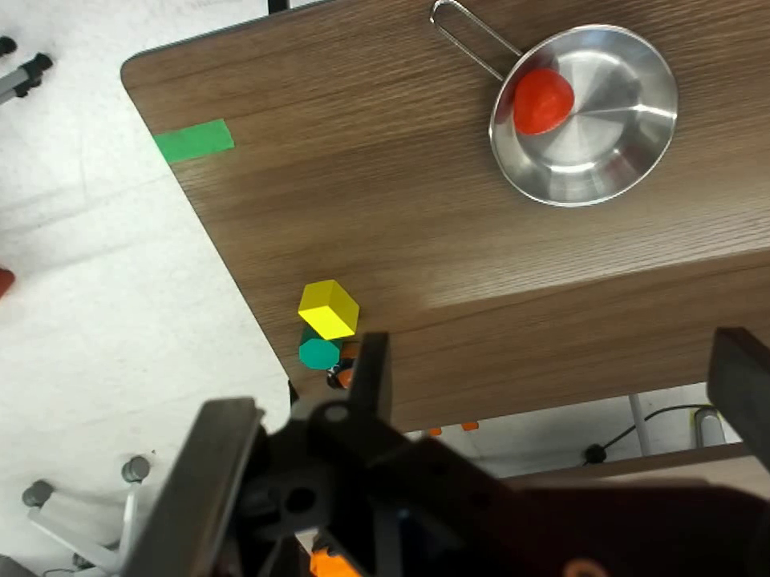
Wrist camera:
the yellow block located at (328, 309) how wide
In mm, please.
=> about 44 mm
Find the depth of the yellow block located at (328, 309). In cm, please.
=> about 51.0 cm
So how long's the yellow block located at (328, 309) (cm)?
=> about 6.2 cm
